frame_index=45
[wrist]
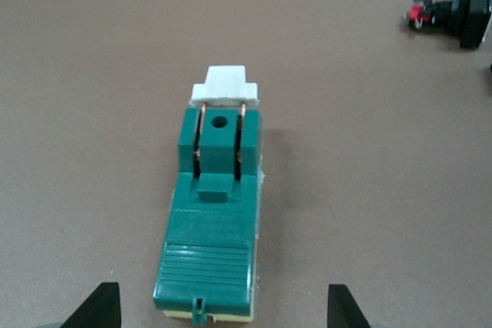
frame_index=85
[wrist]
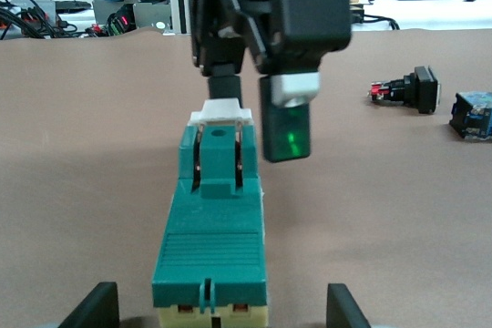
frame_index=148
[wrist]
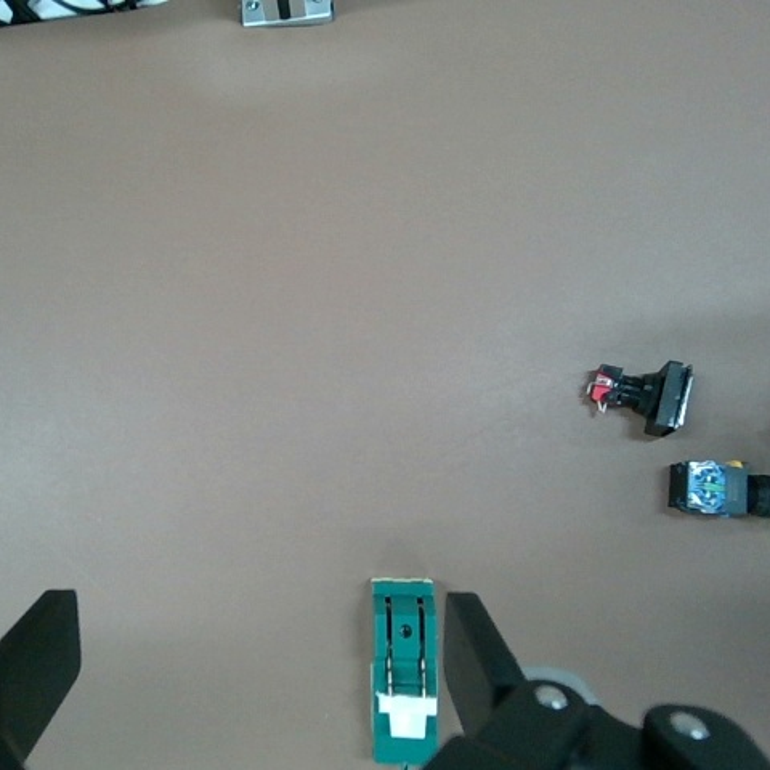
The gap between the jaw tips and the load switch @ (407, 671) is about 29.4 cm.
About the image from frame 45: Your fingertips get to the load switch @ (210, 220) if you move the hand 0.7 cm left, 3.7 cm up and 1.2 cm forward.
